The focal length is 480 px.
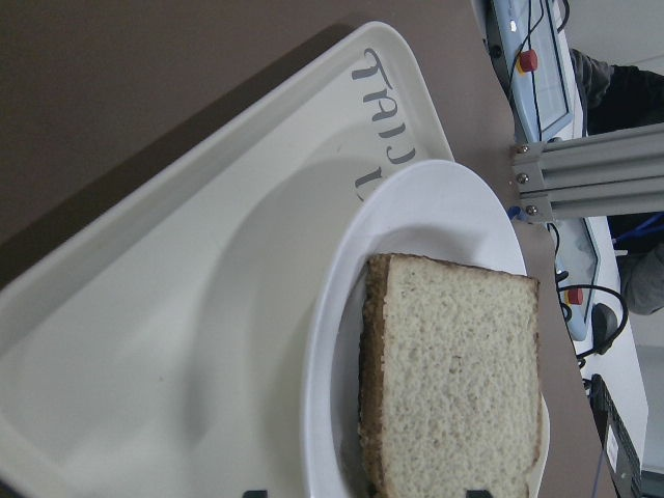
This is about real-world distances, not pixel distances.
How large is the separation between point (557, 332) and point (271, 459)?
1.280 feet

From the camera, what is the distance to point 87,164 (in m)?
0.15

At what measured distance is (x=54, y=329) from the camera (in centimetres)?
14.1

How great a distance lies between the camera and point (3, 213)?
5.26 inches

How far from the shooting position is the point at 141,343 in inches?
6.32

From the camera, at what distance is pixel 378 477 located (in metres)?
0.21

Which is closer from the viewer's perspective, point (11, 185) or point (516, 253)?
point (11, 185)

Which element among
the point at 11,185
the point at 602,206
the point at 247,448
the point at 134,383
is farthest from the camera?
the point at 602,206

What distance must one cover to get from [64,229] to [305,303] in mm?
106

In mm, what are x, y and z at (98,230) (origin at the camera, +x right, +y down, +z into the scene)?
(-70, -6, 143)

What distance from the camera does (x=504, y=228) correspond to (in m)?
0.31

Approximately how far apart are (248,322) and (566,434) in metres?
0.44

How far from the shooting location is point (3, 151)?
0.14m

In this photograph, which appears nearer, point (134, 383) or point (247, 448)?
point (134, 383)

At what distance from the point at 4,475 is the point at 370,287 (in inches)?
5.85

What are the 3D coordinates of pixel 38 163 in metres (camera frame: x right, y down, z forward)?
(-0.086, -0.026, 0.141)

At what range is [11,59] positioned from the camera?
0.14 meters

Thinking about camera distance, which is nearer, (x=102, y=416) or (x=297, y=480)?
(x=102, y=416)

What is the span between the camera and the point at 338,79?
0.804 feet

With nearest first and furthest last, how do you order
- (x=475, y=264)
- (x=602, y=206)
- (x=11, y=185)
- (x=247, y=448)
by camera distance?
1. (x=11, y=185)
2. (x=247, y=448)
3. (x=475, y=264)
4. (x=602, y=206)

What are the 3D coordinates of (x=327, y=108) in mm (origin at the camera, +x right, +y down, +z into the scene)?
(-3, -71, 237)

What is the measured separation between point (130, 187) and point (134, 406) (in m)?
0.07

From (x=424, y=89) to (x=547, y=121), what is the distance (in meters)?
0.54
